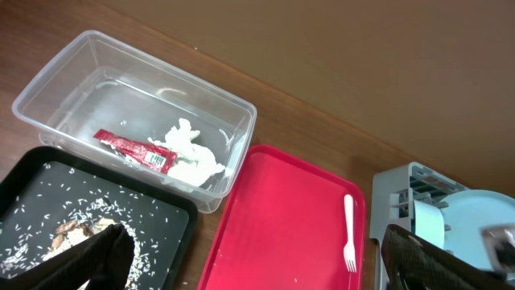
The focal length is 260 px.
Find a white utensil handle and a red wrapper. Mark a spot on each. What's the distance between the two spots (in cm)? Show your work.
White utensil handle: at (349, 200), depth: about 57.5 cm
Red wrapper: at (153, 155), depth: about 44.3 cm
Offset in the image plane: about 39.5 cm
Depth offset = 57.5 - 44.3 = 13.2 cm
Distance = sqrt(offset in the image plane^2 + depth offset^2) = sqrt(39.5^2 + 13.2^2) = 41.6 cm
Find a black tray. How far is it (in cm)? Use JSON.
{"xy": [36, 196], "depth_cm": 39.3}
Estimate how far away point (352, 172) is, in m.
0.62
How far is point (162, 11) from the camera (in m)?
0.56
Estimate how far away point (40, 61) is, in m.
0.48
